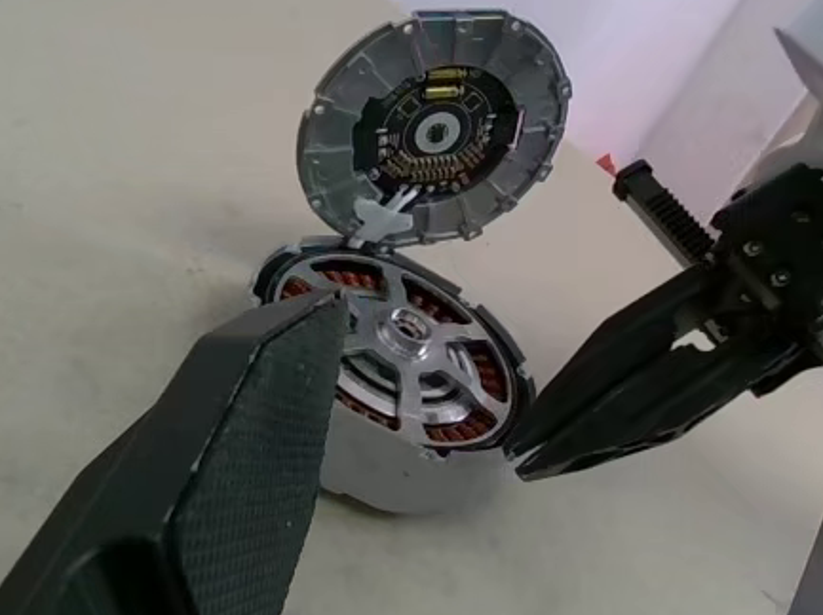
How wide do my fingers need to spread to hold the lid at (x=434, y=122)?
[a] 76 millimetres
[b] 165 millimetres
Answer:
[a] 76 millimetres
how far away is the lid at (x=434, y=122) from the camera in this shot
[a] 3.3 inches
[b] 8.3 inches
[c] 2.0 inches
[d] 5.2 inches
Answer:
[b] 8.3 inches
